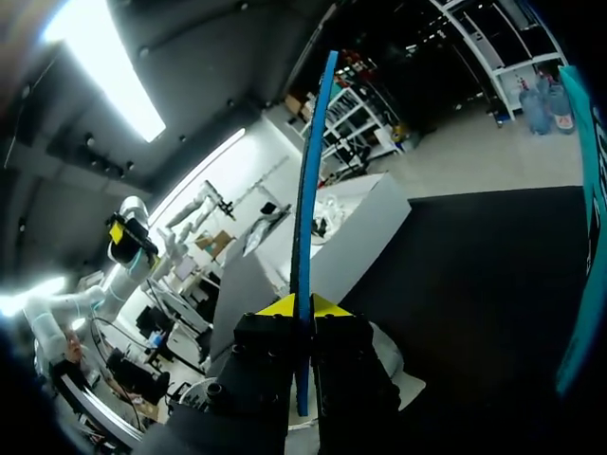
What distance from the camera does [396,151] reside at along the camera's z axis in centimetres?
302.5

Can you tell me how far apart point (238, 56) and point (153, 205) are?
3.88m

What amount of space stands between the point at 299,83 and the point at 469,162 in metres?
4.23

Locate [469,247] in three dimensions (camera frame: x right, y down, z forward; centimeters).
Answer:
(21.5, 3.2, 19.8)

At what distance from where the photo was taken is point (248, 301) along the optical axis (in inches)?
24.39

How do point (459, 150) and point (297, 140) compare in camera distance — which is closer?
point (459, 150)

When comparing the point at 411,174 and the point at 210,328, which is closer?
the point at 210,328

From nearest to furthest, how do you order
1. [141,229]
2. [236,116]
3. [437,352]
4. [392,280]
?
[437,352], [392,280], [141,229], [236,116]

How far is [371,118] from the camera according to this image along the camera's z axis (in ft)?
10.13

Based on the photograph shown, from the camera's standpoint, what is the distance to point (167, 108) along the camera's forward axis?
8.561 feet

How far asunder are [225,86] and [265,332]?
4.86m

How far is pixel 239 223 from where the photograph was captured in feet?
13.99

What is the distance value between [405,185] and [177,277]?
15.327 feet

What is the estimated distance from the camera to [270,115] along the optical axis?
4.62 m

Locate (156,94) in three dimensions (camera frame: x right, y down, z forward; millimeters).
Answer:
(-2408, -2101, 2068)

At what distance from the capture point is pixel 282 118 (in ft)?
15.41

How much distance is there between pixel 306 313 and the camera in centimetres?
9.6

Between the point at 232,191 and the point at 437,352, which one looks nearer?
the point at 437,352

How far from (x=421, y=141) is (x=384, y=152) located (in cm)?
73.5

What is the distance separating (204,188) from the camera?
4.715 ft

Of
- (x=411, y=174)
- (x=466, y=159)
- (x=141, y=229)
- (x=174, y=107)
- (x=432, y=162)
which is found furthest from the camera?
(x=174, y=107)

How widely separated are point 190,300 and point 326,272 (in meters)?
4.42

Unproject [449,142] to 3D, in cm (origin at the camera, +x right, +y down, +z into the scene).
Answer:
(190.2, -107.2, 200.0)
